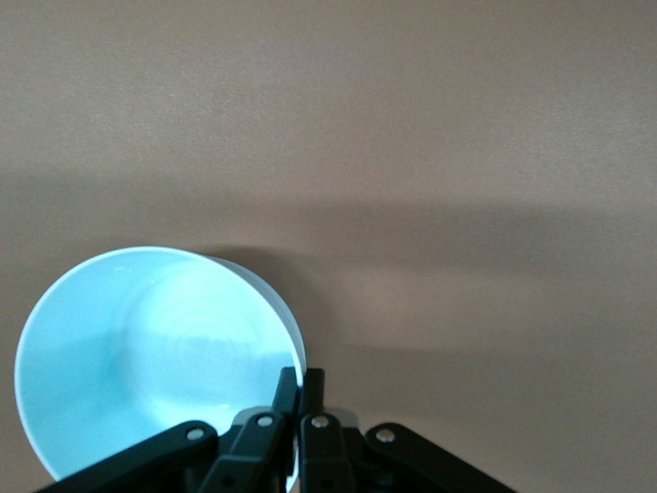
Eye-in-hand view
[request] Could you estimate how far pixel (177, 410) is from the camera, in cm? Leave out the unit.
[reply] 18.9
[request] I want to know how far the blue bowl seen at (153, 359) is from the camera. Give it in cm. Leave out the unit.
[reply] 18.7
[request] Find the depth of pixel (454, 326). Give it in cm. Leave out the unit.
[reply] 18.6
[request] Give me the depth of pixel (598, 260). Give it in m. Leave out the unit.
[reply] 0.179
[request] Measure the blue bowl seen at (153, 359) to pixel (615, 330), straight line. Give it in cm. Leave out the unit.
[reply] 21.8
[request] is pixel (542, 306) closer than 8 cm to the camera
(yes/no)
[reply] No.
